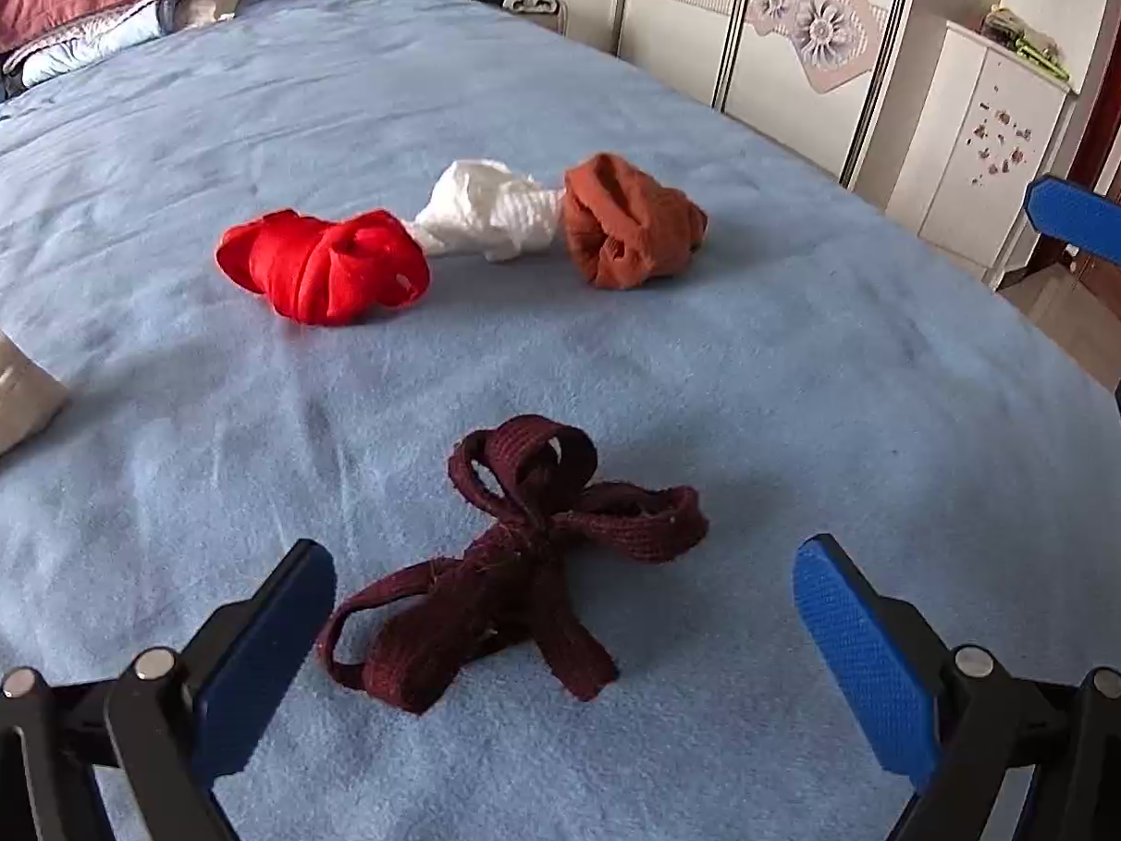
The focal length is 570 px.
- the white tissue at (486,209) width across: 5.7 cm
